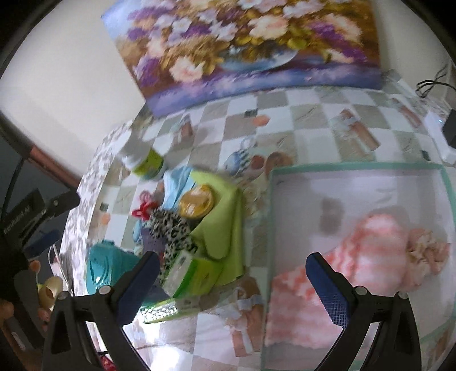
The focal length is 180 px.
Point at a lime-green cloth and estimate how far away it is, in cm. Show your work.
Location: (217, 237)
Endpoints: (195, 228), (242, 227)
Span in pixels = √((242 − 195)² + (228 − 227)²) = 47 px
Physical span ≈ 5.7 cm
Depth = focal length × physical span ÷ span in pixels = 180 × 5.7 ÷ 47 = 21.8 cm
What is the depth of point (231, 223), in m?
0.213
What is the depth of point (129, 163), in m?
0.256
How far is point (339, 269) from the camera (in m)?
0.142
